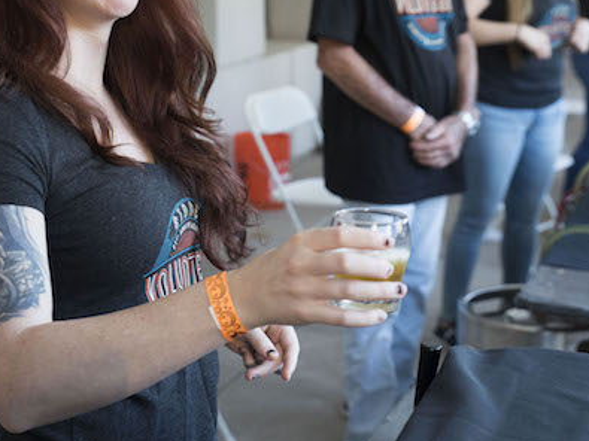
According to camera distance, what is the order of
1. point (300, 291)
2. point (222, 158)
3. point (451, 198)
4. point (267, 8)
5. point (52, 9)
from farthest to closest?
1. point (267, 8)
2. point (451, 198)
3. point (222, 158)
4. point (52, 9)
5. point (300, 291)

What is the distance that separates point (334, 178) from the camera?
3.23 metres

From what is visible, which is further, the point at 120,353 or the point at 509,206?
the point at 509,206

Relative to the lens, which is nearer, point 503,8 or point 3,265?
point 3,265

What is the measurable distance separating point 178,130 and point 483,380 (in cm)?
48

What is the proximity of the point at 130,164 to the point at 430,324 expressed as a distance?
3.44 meters

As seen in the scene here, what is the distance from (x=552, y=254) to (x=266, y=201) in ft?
12.6

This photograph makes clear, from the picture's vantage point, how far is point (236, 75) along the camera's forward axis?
7147mm

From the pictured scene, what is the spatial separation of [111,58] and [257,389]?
2698 millimetres

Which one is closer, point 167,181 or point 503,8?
point 167,181

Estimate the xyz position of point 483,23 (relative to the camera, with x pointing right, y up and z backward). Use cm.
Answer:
(64, 67, -389)

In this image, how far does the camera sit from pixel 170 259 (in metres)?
1.31

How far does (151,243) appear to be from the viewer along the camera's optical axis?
4.14 feet

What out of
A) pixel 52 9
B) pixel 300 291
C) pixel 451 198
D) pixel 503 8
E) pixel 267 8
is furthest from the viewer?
pixel 267 8

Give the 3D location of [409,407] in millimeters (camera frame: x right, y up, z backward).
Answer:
(217, -354, -2223)

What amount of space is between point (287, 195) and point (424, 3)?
1.65 metres

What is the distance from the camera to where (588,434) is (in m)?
1.21

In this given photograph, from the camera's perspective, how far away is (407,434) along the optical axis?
1250 mm

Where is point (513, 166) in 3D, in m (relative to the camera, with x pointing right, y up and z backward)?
(0.75, 0.19, -3.96)

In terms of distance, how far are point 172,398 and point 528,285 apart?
1362 millimetres

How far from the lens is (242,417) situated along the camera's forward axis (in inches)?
150

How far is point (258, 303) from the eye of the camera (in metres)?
0.99

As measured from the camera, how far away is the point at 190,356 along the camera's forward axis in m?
1.03
